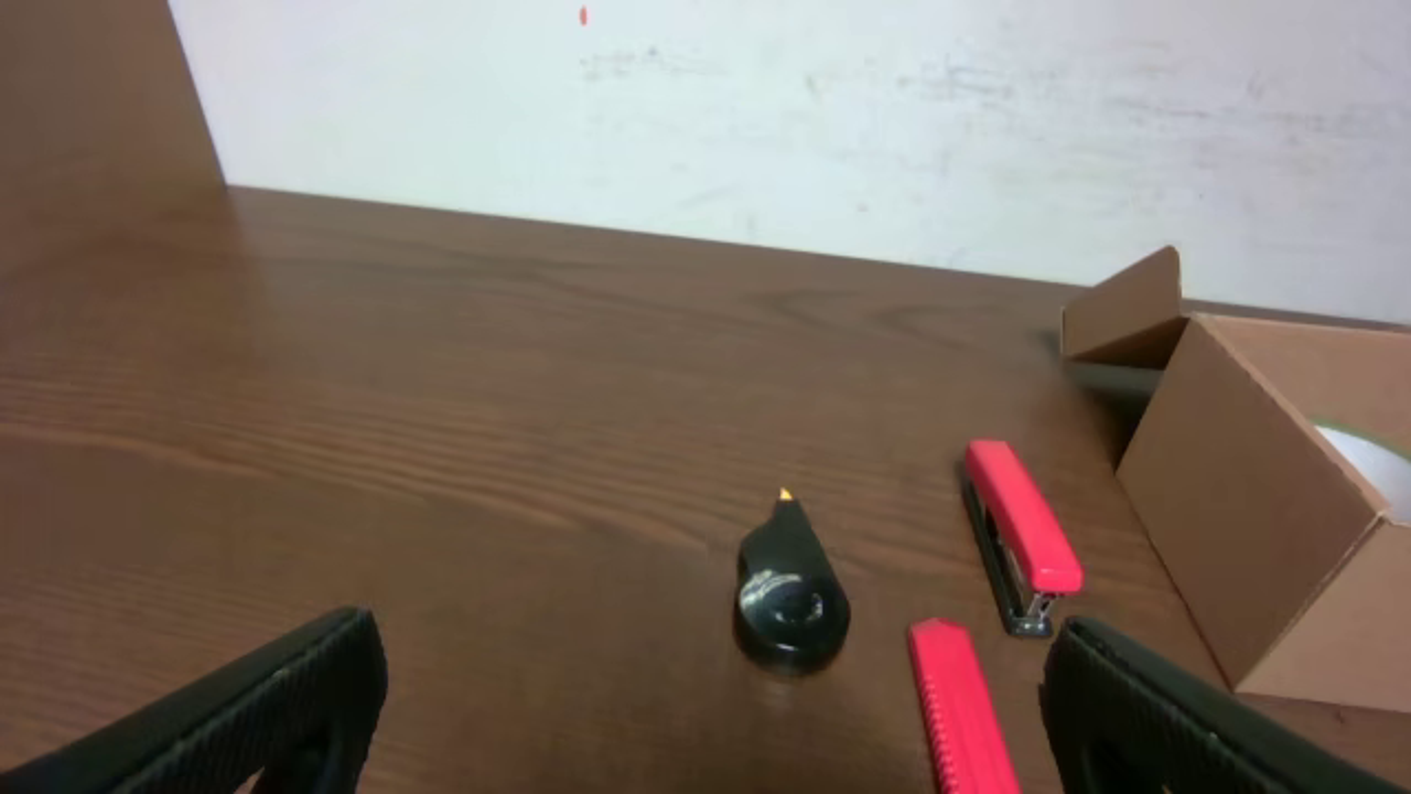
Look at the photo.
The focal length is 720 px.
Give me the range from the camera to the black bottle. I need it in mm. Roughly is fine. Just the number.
279
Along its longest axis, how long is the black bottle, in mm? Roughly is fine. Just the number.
63
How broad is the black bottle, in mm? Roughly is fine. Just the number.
43
